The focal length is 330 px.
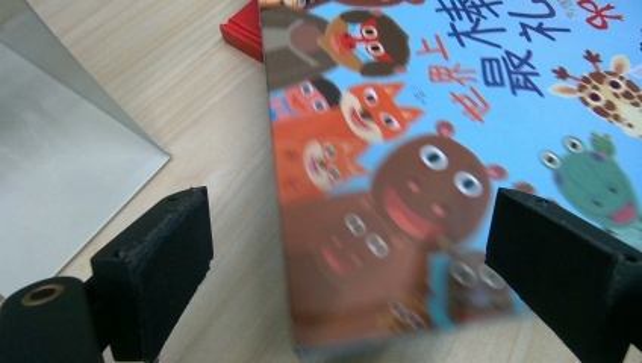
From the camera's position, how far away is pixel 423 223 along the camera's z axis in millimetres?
113

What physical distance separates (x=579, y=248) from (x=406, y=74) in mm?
100

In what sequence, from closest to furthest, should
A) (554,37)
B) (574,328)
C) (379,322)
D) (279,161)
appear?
(574,328) → (379,322) → (279,161) → (554,37)

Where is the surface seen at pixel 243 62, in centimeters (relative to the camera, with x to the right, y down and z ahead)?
(-4.5, -6.9, 18.9)

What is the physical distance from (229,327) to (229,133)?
0.302 feet

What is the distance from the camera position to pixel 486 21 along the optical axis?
0.160 meters

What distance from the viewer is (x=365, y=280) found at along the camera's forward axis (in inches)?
4.14

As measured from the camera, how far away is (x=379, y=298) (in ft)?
0.337

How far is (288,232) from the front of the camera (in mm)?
111

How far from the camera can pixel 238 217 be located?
5.97 inches

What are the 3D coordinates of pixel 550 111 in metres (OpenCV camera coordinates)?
(0.096, -0.030, 0.137)

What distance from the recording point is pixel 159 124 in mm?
169

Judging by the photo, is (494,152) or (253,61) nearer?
(494,152)

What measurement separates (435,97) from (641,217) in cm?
8.6

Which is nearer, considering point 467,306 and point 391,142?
point 467,306

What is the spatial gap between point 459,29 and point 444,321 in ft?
0.434

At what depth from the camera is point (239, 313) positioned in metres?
0.135
